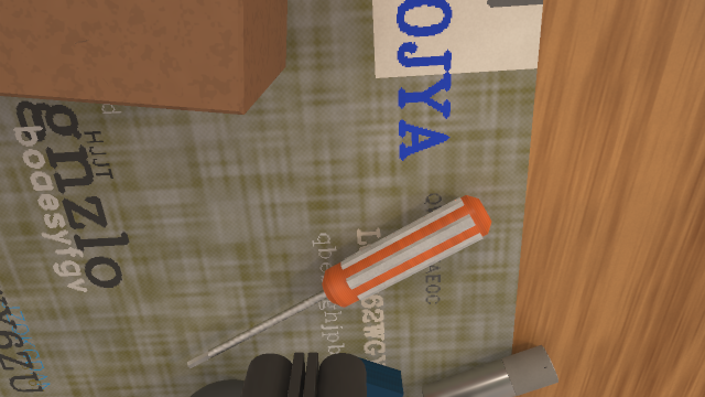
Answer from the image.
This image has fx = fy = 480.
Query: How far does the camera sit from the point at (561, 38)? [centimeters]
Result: 14.5 centimeters, roughly.
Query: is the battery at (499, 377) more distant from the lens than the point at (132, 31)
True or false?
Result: true
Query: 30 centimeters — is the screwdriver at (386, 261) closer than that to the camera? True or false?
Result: true
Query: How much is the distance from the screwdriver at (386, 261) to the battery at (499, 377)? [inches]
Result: My estimate is 2.7 inches.
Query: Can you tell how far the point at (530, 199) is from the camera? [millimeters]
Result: 166 millimeters or so.
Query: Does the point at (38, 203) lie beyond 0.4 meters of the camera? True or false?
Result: false
